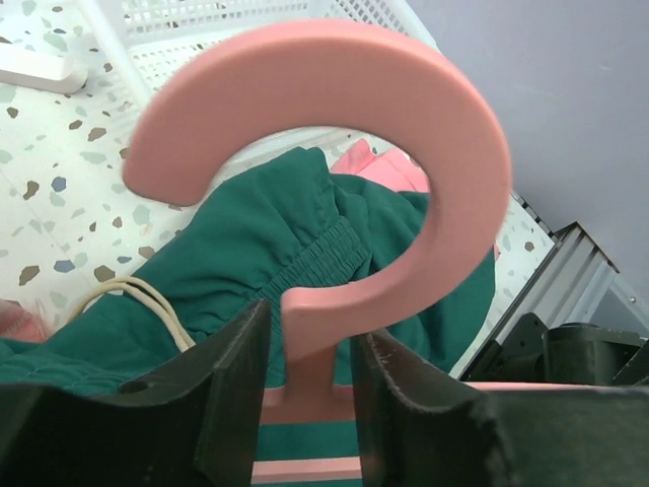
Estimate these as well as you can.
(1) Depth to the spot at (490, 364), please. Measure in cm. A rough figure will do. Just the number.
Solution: 45
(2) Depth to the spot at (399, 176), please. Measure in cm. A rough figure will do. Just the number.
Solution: 50
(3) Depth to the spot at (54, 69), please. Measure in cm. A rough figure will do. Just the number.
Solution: 39
